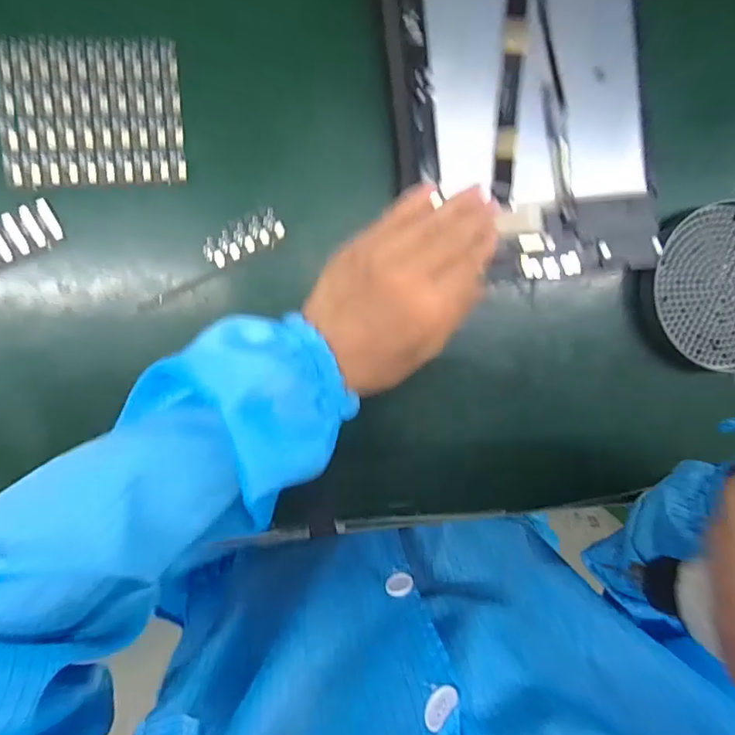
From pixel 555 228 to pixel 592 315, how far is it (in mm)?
69

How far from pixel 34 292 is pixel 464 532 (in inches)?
13.30

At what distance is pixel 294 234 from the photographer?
29.5 centimetres

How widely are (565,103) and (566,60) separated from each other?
29 millimetres

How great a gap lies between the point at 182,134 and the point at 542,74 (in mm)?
221

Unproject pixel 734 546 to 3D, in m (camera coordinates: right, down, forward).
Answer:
(0.100, 0.049, 0.122)

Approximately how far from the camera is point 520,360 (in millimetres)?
312

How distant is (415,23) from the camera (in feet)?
0.861

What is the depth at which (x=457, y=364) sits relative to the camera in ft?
1.012

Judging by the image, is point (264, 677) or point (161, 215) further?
point (161, 215)

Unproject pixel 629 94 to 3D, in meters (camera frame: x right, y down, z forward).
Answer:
(0.163, -0.170, 0.269)

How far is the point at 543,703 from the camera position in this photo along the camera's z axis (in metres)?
0.240

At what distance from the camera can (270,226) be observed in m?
0.294

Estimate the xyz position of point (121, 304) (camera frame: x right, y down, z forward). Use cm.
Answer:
(-14.6, -3.9, 29.6)

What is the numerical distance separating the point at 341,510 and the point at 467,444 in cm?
9.4

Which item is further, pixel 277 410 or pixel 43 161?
pixel 43 161

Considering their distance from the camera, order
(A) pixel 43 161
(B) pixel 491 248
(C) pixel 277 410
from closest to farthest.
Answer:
1. (C) pixel 277 410
2. (B) pixel 491 248
3. (A) pixel 43 161

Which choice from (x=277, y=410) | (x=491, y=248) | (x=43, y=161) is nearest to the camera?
(x=277, y=410)

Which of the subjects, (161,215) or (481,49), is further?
(161,215)

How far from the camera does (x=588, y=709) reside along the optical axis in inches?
9.31

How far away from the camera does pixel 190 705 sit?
251mm

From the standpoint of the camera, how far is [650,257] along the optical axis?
28.5 centimetres

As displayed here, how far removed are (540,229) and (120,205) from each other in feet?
0.832
